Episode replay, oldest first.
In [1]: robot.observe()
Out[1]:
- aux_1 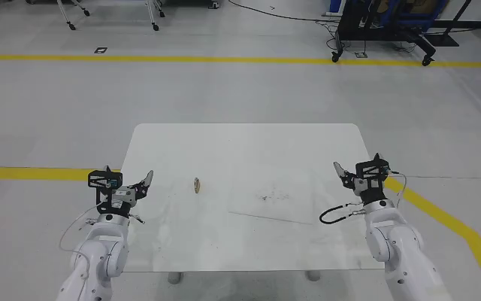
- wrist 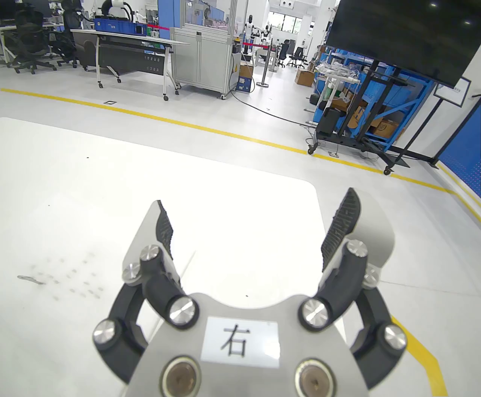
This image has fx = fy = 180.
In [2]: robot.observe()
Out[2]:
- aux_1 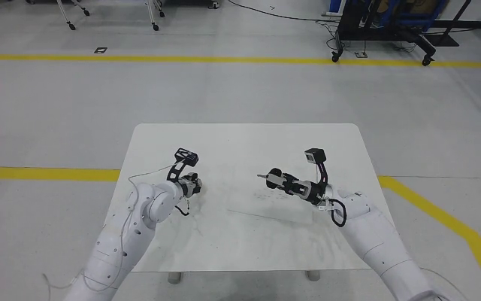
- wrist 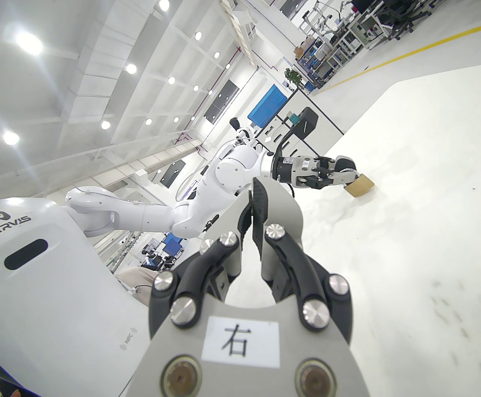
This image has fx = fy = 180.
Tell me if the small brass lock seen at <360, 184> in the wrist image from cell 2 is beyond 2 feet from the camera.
no
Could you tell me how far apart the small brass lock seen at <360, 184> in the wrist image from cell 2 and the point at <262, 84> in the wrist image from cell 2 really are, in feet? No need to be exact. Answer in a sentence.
The distance from the small brass lock seen at <360, 184> in the wrist image from cell 2 to the point at <262, 84> in the wrist image from cell 2 is 20 feet.
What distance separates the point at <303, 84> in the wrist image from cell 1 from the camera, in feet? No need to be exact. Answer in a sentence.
Relative to the camera, the point at <303, 84> in the wrist image from cell 1 sits at a depth of 17 feet.
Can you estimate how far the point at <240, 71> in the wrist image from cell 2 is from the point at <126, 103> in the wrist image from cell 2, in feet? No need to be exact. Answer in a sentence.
In the real scene, the point at <126, 103> in the wrist image from cell 2 and the point at <240, 71> in the wrist image from cell 2 are separated by 12 feet, point to point.
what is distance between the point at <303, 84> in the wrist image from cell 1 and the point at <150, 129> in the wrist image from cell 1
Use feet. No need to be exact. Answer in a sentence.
The point at <150, 129> in the wrist image from cell 1 lies at a distance from the point at <303, 84> in the wrist image from cell 1 of about 16 feet.
